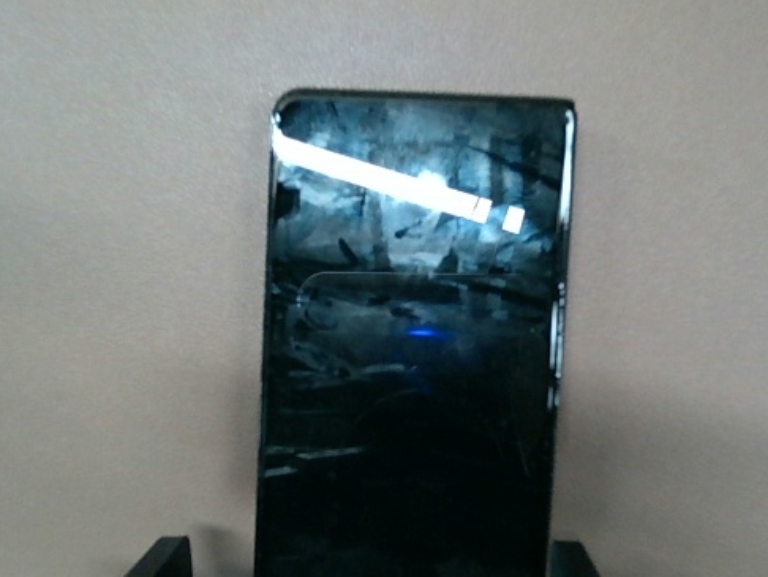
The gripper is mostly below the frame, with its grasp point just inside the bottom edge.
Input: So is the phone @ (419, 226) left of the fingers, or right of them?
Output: Right, judging by the image.
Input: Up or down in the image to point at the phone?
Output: Head up to aim at the phone.
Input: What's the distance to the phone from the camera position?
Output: Roughly 13.1 cm.
